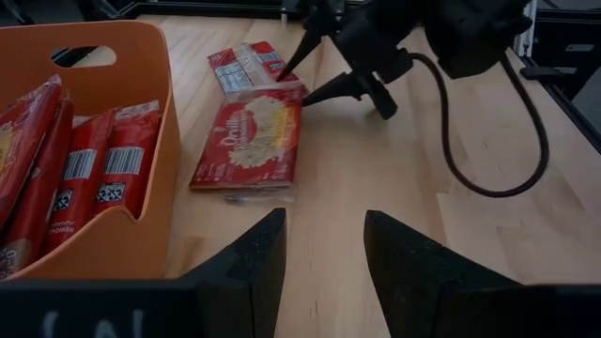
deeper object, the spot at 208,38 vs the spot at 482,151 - the spot at 208,38
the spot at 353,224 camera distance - 28 centimeters
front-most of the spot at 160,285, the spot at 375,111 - the spot at 160,285
